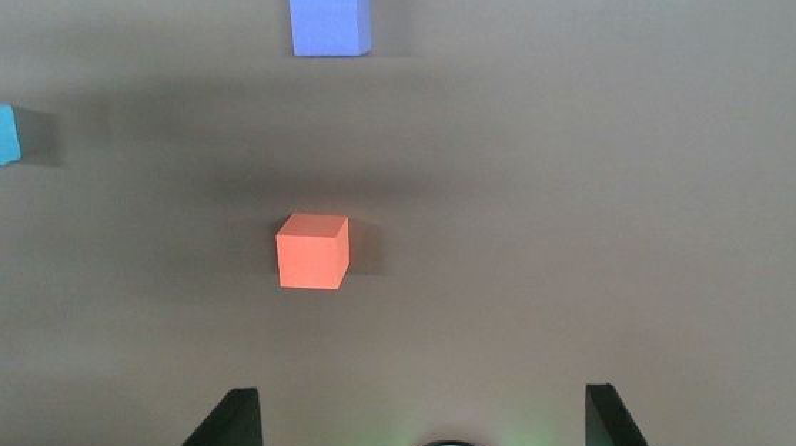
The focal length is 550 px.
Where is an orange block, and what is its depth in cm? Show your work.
Pixel: (314, 252)
Edges: (313, 214), (313, 288)
Span in pixels = 288 − 214 = 74 px
Real span ≈ 8.0 cm
Depth = focal length × real span ÷ span in pixels = 550 × 8.0 ÷ 74 = 59.5 cm
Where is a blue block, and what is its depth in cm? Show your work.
Pixel: (7, 134)
Edges: (11, 107), (11, 163)
Span in pixels = 163 − 107 = 56 px
Real span ≈ 6.0 cm
Depth = focal length × real span ÷ span in pixels = 550 × 6.0 ÷ 56 = 58.9 cm
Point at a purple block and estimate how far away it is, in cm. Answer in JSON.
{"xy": [328, 22], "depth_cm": 49.2}
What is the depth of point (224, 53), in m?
0.559
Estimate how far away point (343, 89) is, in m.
0.567
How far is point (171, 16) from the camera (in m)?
0.549
